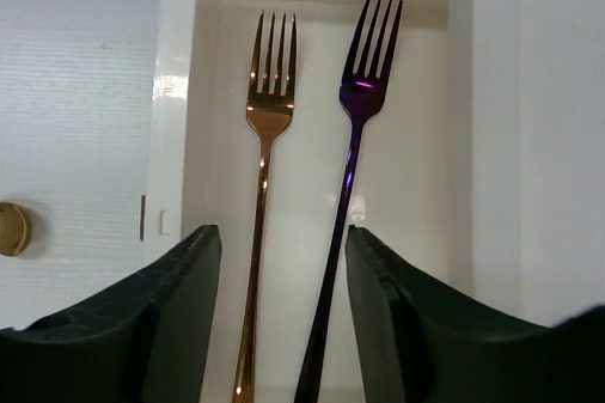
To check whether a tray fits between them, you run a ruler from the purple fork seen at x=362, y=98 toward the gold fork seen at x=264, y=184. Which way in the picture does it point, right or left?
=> left
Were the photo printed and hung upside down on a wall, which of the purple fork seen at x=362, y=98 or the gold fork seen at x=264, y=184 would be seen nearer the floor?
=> the purple fork
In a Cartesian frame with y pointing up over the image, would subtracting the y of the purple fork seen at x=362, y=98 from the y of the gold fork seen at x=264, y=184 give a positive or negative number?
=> negative
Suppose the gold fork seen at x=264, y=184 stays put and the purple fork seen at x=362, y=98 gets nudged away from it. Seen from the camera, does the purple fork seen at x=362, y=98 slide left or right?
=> right
